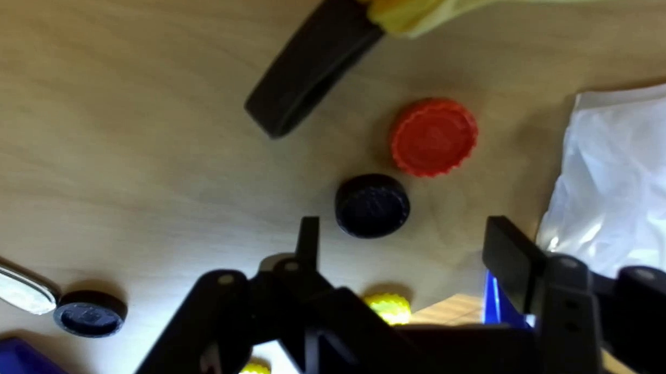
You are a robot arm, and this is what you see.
Question: Is the red-orange chip at pixel (434, 137) or the surface at (378, 268) the nearer one?
Answer: red-orange chip at pixel (434, 137)

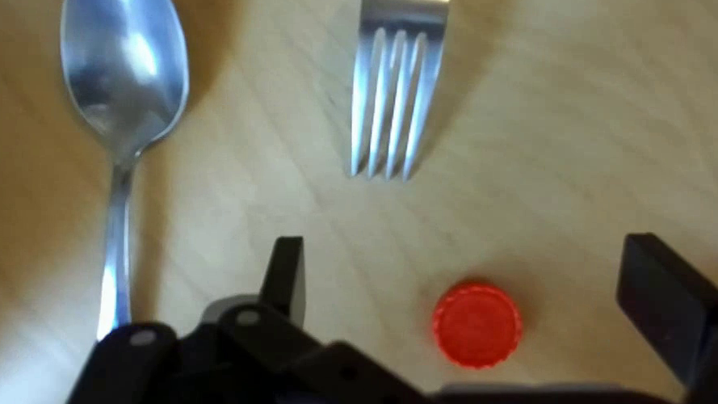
Question: Is the surface at (321, 363) or the red chip at pixel (477, 324) the nearer one?
Answer: surface at (321, 363)

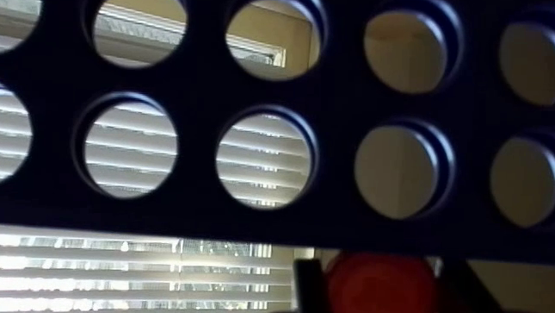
Question: Is the surface at (9, 122) or the surface at (3, 203) the nearer one?
Answer: surface at (3, 203)

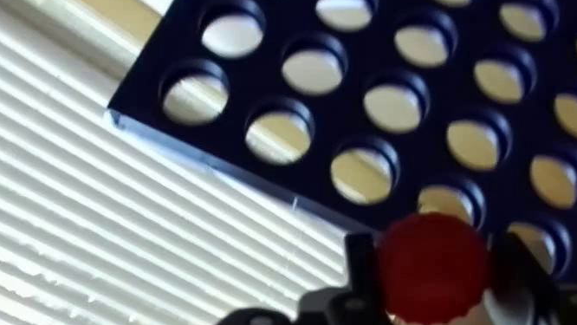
Question: Is the surface at (237, 199) or the blue gameboard at pixel (450, 93) the nearer one?
Answer: blue gameboard at pixel (450, 93)

